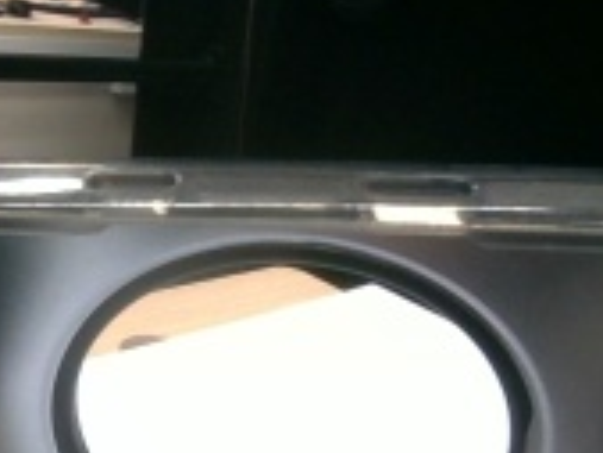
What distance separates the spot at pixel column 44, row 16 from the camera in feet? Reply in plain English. Looks like 6.1 feet.
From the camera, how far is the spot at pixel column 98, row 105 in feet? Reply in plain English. It's 6.1 feet away.
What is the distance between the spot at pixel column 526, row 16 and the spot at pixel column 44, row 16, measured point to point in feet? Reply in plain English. Estimated: 3.7 feet.
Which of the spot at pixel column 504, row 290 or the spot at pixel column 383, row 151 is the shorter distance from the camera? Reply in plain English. The spot at pixel column 504, row 290, it seems.
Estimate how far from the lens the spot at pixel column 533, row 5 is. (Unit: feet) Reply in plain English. Maybe 4.6 feet.
